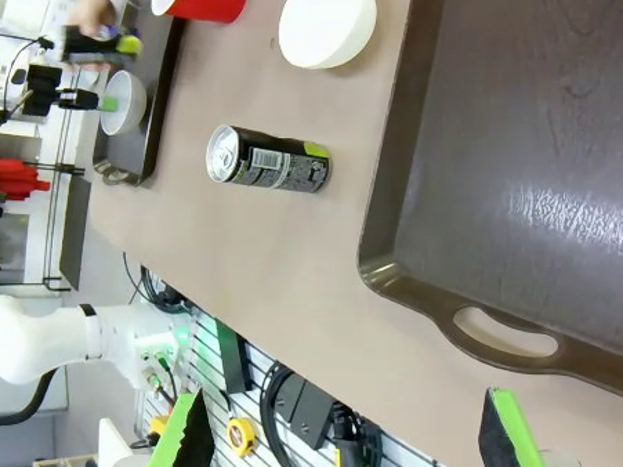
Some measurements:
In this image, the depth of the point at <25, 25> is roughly 3.479 m.
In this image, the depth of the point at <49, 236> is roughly 4.230 m.
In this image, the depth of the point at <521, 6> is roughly 0.348 m.
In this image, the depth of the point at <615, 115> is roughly 0.293 m.
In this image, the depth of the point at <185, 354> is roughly 0.993 m.
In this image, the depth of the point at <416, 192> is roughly 0.419 m.
